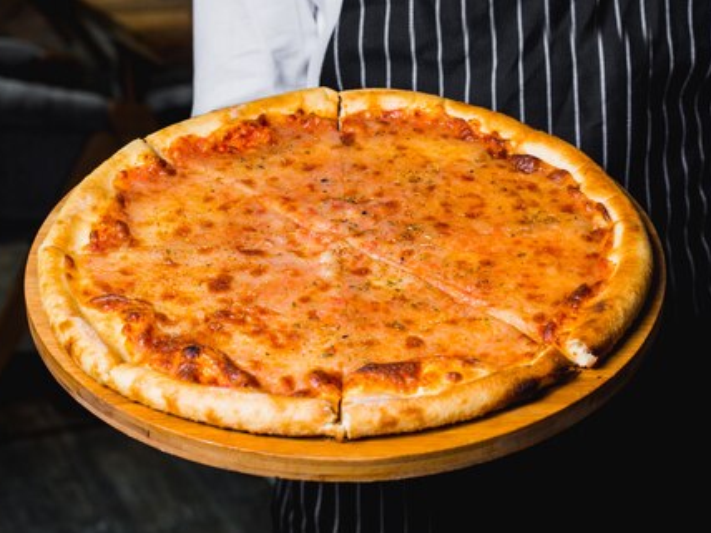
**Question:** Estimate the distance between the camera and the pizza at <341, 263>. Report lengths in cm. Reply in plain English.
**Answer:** Looks like 116.9 cm.

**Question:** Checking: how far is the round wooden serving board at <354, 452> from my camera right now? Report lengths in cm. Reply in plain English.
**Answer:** Somewhere near 103.8 cm.

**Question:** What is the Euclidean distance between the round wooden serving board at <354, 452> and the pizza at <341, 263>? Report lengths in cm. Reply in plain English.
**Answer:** It comes to 15.9 cm.

